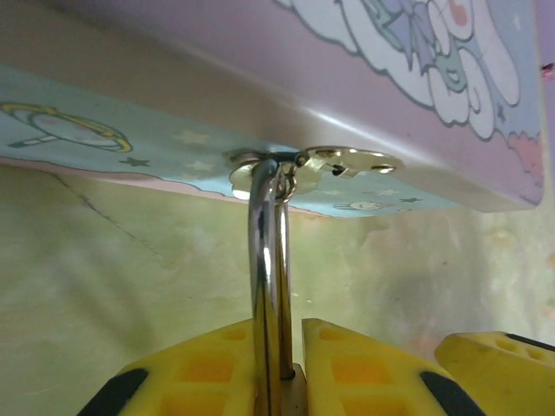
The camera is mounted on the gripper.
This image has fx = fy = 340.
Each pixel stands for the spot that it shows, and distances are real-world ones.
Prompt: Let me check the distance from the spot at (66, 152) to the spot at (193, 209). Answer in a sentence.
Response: The spot at (66, 152) and the spot at (193, 209) are 2.0 in apart.

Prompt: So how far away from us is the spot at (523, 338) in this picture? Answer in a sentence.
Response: From the viewpoint of this photo, the spot at (523, 338) is 6.8 in away.

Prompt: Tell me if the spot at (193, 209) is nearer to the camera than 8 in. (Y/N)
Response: Y

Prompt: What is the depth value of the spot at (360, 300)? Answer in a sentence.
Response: Looking through the camera, the spot at (360, 300) is about 6.3 in away.

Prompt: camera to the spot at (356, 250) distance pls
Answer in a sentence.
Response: The distance from the camera to the spot at (356, 250) comes out to 6.4 in.

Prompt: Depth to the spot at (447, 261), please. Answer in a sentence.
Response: In this image, the depth of the spot at (447, 261) is roughly 8.9 in.

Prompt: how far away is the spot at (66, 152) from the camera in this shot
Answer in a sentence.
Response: In camera coordinates, the spot at (66, 152) has a depth of 2.5 in.

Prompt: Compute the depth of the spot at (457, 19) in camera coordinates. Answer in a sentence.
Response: Relative to the camera, the spot at (457, 19) sits at a depth of 3.0 in.

